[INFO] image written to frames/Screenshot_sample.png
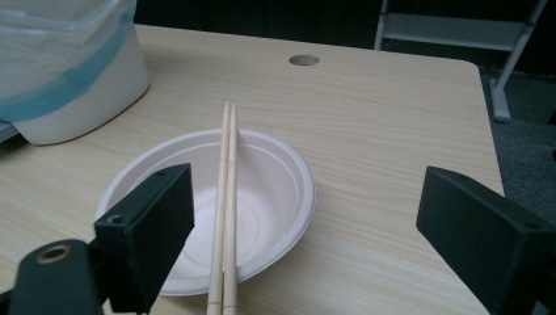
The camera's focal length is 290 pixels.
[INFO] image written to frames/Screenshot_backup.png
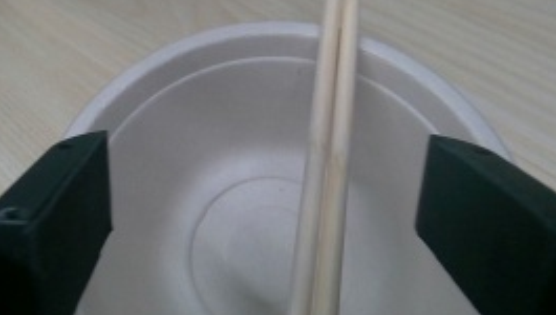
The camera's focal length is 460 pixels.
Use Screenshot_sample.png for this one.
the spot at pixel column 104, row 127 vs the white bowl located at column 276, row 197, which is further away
the spot at pixel column 104, row 127
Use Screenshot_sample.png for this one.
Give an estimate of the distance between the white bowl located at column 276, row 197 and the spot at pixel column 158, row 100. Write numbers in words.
two hundred thirty-nine millimetres
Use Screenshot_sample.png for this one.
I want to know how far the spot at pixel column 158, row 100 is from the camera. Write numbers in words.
three hundred sixty-seven millimetres
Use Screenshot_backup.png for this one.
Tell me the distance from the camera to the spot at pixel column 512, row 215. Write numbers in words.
seventy-seven millimetres
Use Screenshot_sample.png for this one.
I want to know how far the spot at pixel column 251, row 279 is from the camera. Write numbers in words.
one hundred seventy-six millimetres
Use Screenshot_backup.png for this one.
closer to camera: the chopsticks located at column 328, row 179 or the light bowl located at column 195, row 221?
the chopsticks
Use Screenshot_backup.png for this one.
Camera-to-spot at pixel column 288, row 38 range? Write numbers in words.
one hundred forty-seven millimetres
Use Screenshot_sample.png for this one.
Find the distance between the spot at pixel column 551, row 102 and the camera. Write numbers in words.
one thousand five hundred eighty-one millimetres
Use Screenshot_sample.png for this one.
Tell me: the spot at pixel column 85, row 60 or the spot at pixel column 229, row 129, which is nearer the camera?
the spot at pixel column 229, row 129
